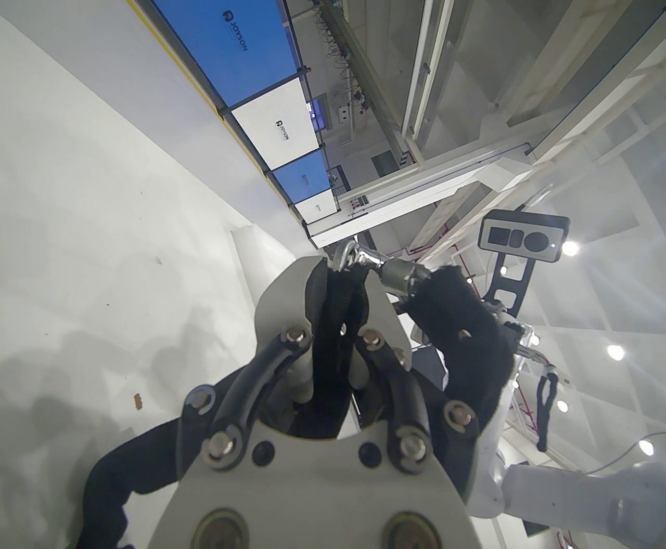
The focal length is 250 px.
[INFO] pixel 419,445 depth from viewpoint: 0.06m
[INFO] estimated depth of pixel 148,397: 0.18m
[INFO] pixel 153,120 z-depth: 1.73m
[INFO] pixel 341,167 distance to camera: 6.57m
